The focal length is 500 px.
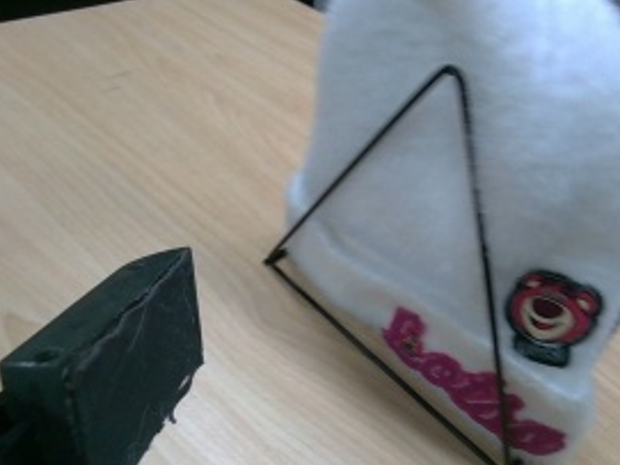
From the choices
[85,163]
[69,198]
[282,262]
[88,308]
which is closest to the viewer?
[88,308]

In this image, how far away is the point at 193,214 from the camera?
1.187 ft

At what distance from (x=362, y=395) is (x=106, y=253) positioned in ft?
0.602

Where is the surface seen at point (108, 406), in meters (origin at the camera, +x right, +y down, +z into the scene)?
(-0.026, 0.023, 0.069)

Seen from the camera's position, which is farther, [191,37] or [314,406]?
[191,37]

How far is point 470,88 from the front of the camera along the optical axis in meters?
0.172

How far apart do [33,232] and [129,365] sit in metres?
0.306

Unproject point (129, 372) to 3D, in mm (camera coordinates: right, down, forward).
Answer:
(-25, 20, 73)

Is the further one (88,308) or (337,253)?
(337,253)

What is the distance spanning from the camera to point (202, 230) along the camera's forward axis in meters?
0.351

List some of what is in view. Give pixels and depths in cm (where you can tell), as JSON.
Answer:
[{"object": "wire triangle", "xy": [431, 271]}, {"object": "hat", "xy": [488, 177], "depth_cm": 18.1}]

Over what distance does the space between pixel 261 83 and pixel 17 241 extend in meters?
0.263

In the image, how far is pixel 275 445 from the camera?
248mm

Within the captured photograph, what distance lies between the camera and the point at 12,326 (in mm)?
289

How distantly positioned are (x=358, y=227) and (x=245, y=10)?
1.566 feet

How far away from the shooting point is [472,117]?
0.176 meters

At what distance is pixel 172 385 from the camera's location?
0.085 meters

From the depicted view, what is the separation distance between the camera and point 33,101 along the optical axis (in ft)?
1.463
